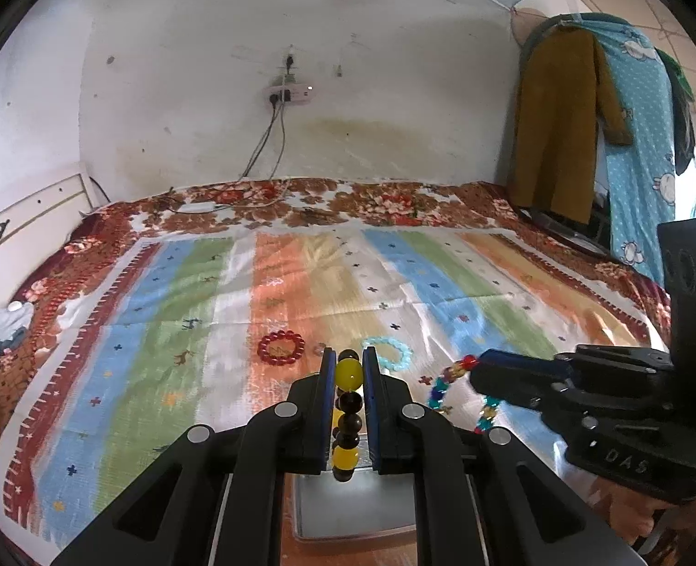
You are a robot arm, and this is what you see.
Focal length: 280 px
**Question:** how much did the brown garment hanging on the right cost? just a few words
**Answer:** can't tell from the photo

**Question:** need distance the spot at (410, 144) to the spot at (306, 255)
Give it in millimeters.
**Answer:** 829mm

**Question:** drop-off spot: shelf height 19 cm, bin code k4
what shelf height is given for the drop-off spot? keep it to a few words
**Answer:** 19 cm

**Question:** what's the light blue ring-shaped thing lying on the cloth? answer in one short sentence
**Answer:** it's a light blue beaded bracelet.

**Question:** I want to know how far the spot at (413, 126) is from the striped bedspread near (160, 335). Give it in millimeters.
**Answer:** 1234mm

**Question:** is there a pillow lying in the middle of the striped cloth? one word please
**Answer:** no

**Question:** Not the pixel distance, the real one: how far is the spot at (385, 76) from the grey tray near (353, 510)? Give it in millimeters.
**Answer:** 1338mm

